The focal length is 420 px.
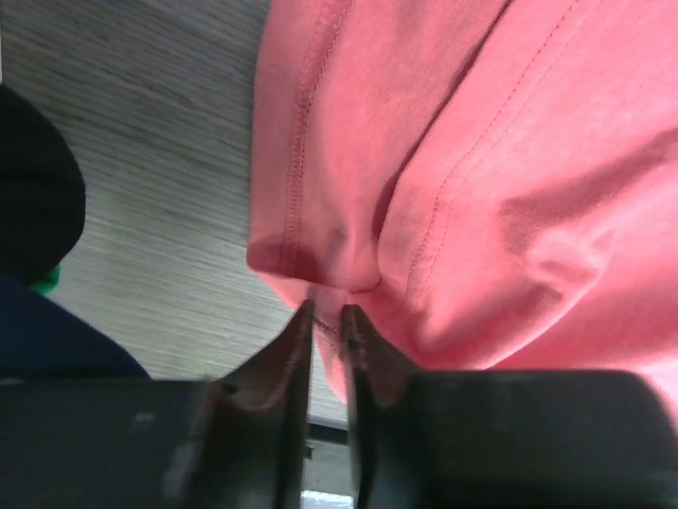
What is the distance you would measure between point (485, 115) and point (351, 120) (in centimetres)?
4.0

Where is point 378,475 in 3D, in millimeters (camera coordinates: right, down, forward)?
(6, 33, 62)

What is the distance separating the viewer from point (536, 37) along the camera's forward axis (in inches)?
4.23

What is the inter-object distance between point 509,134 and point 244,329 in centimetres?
14.5

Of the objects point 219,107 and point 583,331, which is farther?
point 583,331

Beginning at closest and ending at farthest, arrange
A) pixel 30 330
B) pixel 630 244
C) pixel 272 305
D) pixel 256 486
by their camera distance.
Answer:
pixel 256 486
pixel 30 330
pixel 630 244
pixel 272 305

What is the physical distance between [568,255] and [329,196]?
0.09 metres

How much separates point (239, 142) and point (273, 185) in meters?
0.02

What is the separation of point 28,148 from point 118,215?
0.248 ft

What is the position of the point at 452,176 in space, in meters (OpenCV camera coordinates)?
(0.037, -0.026, 0.137)

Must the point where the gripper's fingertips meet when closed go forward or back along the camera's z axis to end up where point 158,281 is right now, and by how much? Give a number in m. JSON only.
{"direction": "forward", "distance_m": 0.030}

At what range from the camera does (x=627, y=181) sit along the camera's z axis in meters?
0.13

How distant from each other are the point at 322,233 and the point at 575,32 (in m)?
0.09

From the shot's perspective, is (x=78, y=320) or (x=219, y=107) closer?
(x=78, y=320)

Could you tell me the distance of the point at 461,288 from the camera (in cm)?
15.5

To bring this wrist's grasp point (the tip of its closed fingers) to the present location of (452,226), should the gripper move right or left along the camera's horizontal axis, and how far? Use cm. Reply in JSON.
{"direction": "right", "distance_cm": 4.3}

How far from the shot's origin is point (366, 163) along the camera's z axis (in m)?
0.13

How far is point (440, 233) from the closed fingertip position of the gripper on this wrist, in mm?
47

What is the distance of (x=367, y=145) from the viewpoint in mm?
130

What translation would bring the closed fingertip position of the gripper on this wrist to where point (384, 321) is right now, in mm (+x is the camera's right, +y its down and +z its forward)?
(21, 8, 19)

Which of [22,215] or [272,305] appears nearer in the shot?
[22,215]

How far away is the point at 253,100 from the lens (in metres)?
0.12

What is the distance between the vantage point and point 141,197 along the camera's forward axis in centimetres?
14.7

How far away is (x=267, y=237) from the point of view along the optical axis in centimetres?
15.0

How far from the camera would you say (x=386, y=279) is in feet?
0.53

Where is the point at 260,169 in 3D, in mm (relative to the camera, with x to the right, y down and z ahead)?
(-26, -29, 135)

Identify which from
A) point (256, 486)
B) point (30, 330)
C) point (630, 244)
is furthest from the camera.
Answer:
point (630, 244)
